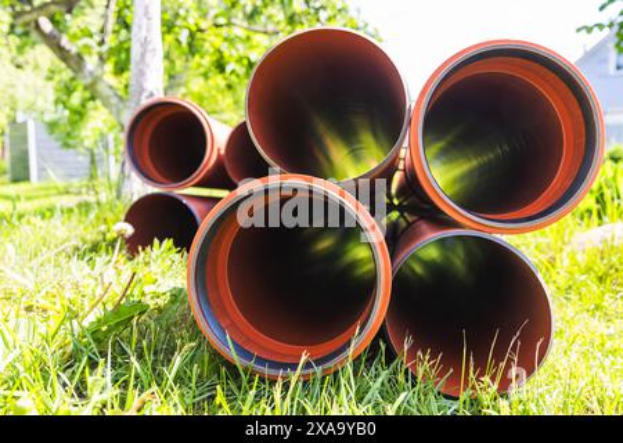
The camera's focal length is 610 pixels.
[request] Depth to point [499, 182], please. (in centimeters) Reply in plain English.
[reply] It's roughly 65.4 cm from the lens.
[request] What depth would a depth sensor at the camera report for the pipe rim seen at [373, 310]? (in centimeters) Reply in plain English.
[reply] Roughly 52.9 cm.
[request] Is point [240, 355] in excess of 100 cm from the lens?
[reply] No.
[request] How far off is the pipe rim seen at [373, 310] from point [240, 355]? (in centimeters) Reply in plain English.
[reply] ~13.1 cm
